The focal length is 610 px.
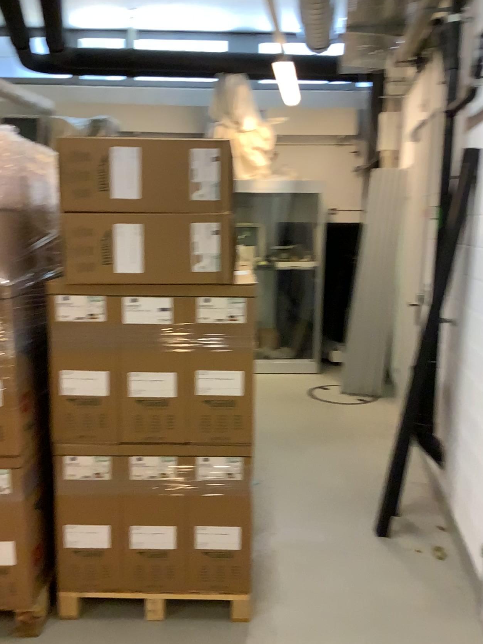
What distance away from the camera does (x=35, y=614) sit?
2397 mm

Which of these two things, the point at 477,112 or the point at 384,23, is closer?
the point at 477,112

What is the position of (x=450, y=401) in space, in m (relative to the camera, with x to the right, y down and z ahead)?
(1.13, 0.43, 3.34)

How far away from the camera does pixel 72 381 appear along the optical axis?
7.58ft

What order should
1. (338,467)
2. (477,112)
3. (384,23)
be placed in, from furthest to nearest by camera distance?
1. (384,23)
2. (338,467)
3. (477,112)

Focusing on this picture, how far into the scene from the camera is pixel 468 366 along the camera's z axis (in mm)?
2943

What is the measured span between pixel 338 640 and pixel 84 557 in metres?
1.05

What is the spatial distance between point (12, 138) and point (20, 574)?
1.63m

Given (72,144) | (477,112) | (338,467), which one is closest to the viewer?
(72,144)

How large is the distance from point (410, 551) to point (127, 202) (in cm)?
214

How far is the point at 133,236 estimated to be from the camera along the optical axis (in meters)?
2.21

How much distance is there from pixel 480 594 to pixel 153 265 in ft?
6.40

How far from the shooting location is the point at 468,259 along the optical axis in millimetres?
3184

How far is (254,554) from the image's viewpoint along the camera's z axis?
9.64 feet

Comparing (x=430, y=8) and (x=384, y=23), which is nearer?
(x=430, y=8)

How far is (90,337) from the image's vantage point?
2277 mm

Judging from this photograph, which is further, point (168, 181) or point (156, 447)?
point (156, 447)

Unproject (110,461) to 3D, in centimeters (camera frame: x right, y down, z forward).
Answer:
(-51, 54, 236)

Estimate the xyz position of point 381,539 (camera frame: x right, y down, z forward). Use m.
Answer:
(0.71, 1.10, 3.09)

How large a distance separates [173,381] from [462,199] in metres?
1.89

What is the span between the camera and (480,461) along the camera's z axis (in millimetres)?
2677

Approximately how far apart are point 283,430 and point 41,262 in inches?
110

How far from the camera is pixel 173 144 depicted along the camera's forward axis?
7.10ft
